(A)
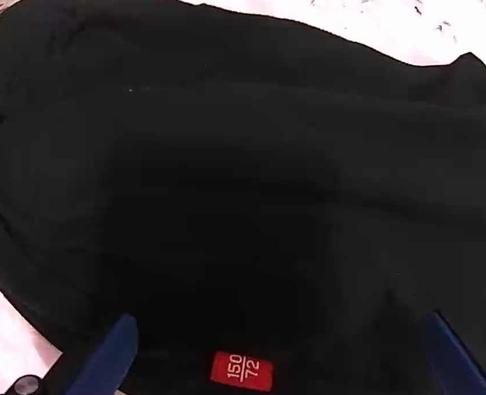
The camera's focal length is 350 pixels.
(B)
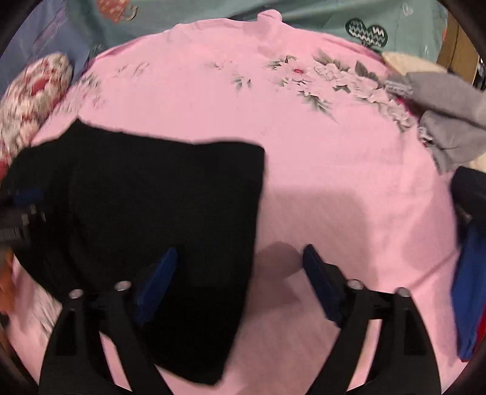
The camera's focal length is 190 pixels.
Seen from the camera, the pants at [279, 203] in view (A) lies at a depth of 13.6 cm.
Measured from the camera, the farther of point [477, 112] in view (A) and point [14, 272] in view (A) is point [477, 112] in view (A).
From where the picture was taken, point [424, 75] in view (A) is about 19.1 cm away.
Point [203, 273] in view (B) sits 10.5 cm from the camera.
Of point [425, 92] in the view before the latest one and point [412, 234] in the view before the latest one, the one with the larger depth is point [425, 92] in the view before the latest one.
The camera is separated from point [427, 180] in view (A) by 14.7 cm.
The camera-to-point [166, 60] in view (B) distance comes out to 27.8 cm.
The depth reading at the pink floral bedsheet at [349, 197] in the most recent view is 13.9 cm.
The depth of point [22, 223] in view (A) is 12.3 cm.
